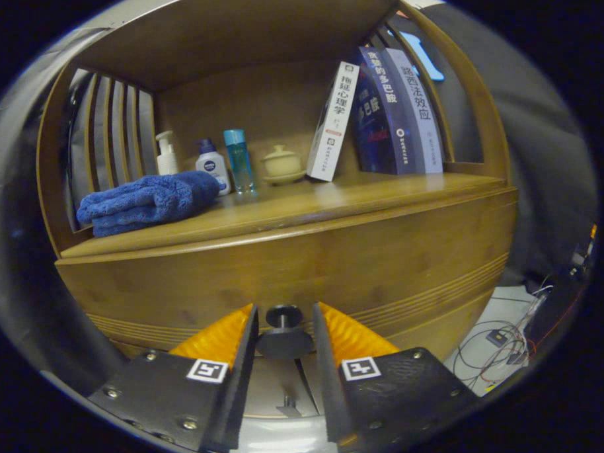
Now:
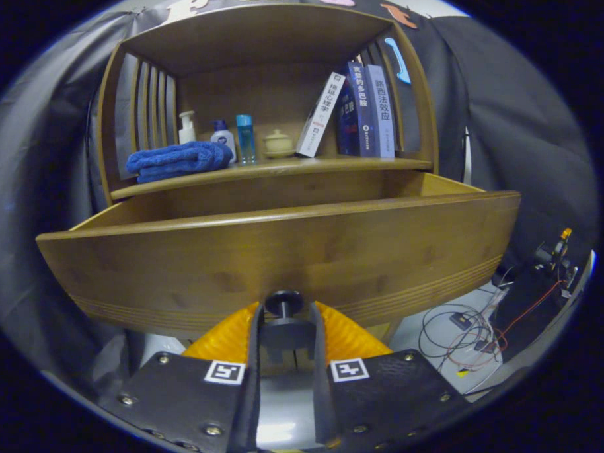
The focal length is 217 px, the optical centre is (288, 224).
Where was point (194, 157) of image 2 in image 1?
[149, 201]
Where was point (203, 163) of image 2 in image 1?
[162, 209]
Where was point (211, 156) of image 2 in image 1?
[172, 198]
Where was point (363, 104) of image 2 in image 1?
[391, 99]
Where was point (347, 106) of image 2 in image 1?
[369, 105]
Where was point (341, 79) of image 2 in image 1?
[354, 69]
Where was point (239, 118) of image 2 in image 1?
[228, 134]
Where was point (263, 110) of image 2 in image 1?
[262, 122]
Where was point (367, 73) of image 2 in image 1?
[387, 59]
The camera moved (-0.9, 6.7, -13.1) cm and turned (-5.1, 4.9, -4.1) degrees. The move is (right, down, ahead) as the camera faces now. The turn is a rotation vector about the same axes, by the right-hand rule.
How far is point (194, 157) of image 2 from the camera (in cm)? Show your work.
Same point in image 1: (149, 201)
Lens distortion: too large to triangulate
Depth by eye: about 30.7 cm
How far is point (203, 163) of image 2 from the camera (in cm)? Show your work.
Same point in image 1: (162, 209)
Lens distortion: too large to triangulate
Depth by eye: about 31.1 cm
